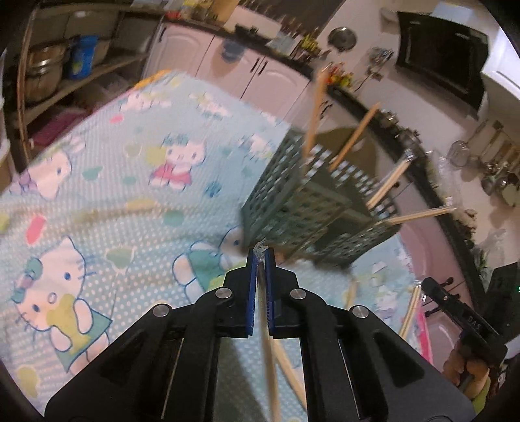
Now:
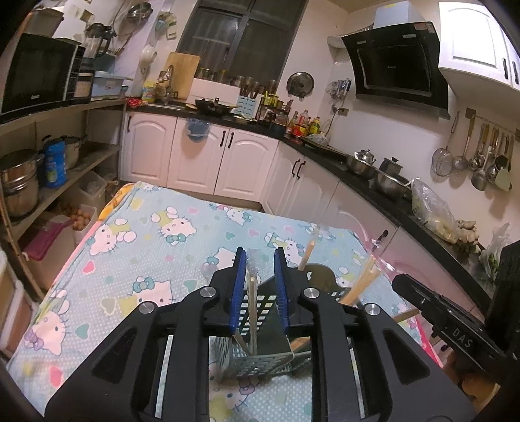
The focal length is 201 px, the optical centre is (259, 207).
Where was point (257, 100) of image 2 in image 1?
[296, 40]
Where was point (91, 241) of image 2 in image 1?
[123, 101]
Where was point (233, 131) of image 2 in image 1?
[267, 60]
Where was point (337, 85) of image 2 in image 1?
[379, 51]
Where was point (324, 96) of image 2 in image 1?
[363, 57]
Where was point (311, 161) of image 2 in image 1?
[338, 105]
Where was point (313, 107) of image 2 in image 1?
[349, 62]
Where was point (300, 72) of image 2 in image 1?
[345, 28]
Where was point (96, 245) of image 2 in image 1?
[128, 104]
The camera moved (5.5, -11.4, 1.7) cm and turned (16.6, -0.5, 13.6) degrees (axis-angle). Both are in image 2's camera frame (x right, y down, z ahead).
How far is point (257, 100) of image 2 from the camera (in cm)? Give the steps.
In image 1: (296, 40)
Lens distortion: too large to triangulate
Depth by eye ≈ 181.5 cm
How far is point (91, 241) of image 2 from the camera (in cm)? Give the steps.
In image 1: (123, 101)
Lens distortion: too large to triangulate
Depth by eye ≈ 28.5 cm
